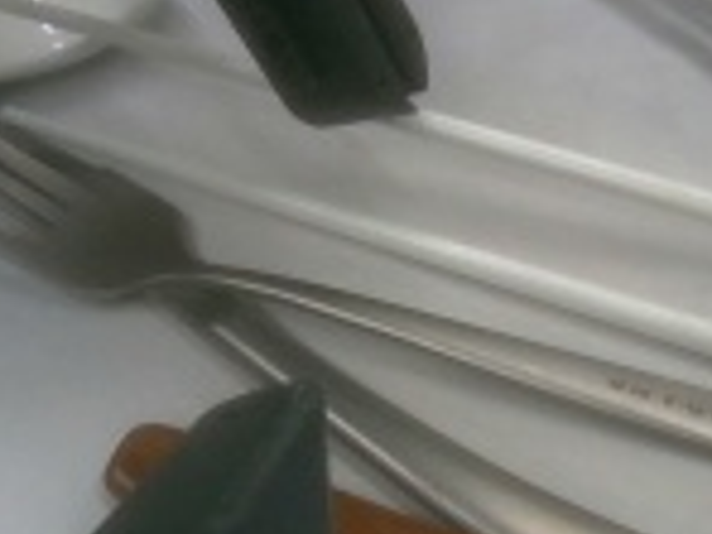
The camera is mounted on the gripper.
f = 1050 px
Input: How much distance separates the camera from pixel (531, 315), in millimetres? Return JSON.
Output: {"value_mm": 214}
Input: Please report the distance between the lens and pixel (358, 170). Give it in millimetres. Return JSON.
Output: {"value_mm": 246}
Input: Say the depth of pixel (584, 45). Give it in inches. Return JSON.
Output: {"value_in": 10}
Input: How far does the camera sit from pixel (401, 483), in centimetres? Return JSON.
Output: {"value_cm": 19}
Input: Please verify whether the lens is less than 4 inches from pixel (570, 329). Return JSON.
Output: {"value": false}
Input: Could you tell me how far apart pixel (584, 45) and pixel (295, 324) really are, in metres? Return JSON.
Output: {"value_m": 0.11}
